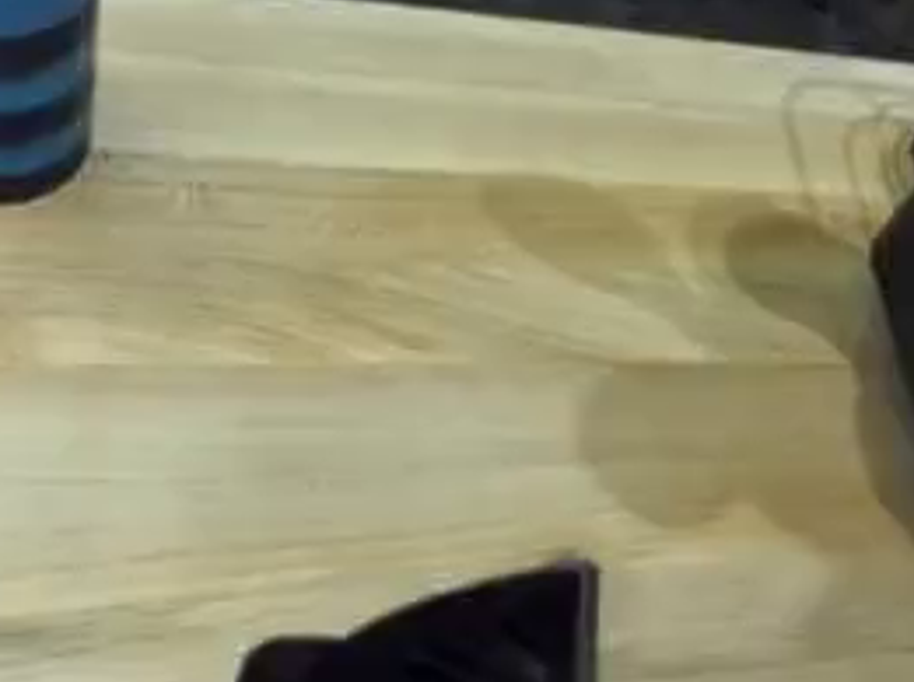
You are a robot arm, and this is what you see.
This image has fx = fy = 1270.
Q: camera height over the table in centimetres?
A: 45.2
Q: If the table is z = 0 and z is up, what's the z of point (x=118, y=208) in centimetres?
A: 0.0
